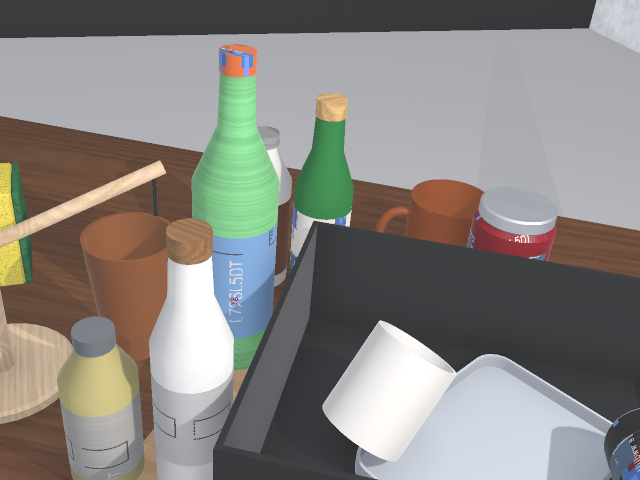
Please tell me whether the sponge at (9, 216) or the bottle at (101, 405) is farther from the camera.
the sponge
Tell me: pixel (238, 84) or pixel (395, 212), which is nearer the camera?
pixel (238, 84)
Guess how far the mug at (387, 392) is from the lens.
about 22.2 inches
